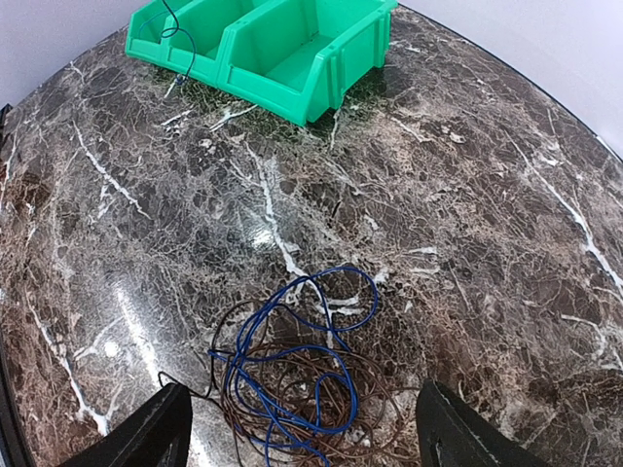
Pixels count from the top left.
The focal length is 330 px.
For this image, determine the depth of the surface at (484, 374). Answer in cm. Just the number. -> 20.3
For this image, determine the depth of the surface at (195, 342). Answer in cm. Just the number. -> 24.2
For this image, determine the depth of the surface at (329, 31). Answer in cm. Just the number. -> 38.1
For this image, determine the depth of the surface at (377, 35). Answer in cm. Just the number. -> 30.4
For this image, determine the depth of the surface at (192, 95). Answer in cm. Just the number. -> 37.7
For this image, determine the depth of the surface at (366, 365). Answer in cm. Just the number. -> 22.0
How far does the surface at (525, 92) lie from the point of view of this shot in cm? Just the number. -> 31.6
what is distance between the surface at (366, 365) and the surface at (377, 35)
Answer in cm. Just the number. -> 31.5
